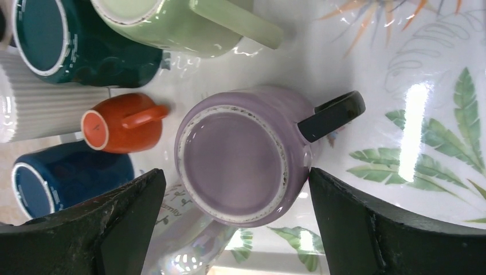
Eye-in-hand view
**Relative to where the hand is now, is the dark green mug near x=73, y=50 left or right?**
left

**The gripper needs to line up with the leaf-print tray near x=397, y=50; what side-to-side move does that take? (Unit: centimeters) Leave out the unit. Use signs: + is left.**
-11.3

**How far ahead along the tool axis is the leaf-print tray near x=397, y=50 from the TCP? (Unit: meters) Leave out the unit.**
0.079

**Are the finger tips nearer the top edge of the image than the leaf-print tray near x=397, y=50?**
No

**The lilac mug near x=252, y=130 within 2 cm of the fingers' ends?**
No

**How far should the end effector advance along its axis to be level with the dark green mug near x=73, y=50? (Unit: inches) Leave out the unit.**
3.3

